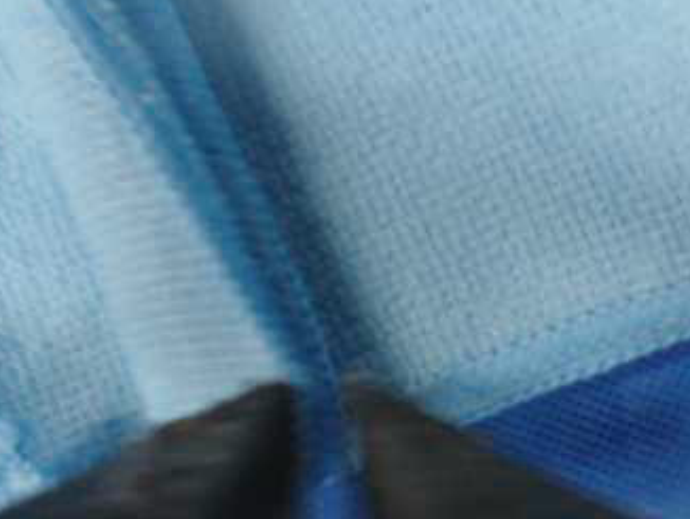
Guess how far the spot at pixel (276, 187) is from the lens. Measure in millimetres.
The spot at pixel (276, 187) sits about 185 mm away.
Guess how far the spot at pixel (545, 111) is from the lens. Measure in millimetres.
The spot at pixel (545, 111) sits about 174 mm away.
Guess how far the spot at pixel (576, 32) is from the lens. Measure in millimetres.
The spot at pixel (576, 32) sits about 173 mm away.
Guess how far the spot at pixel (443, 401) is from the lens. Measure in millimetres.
The spot at pixel (443, 401) sits about 183 mm away.
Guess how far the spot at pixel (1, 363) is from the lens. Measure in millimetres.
The spot at pixel (1, 363) sits about 185 mm away.
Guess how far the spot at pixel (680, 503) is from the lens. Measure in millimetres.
The spot at pixel (680, 503) sits about 187 mm away.
